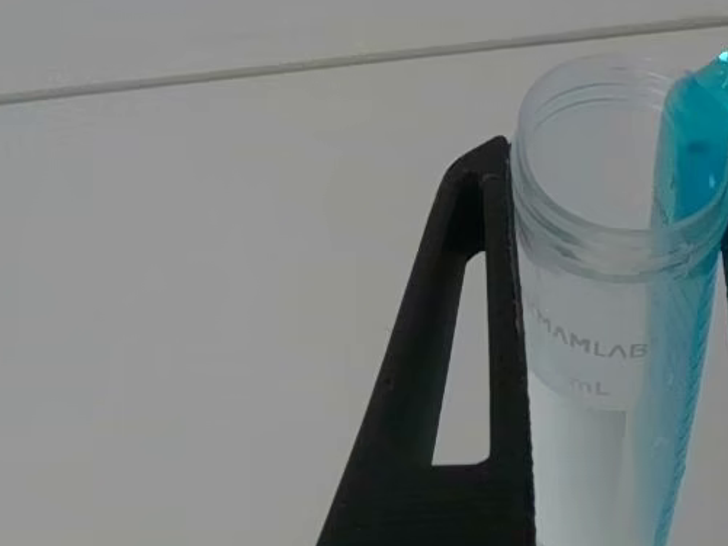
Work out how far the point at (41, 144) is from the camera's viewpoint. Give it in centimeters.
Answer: Depth: 46.8 cm.
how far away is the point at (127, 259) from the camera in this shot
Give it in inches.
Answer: 17.3 in or so.
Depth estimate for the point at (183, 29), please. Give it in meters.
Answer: I'd estimate 0.470 m.
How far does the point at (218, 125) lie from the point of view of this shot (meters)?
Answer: About 0.451 m.
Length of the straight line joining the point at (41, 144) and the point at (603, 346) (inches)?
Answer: Estimated: 15.5 in.
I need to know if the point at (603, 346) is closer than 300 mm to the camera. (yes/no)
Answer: Yes.
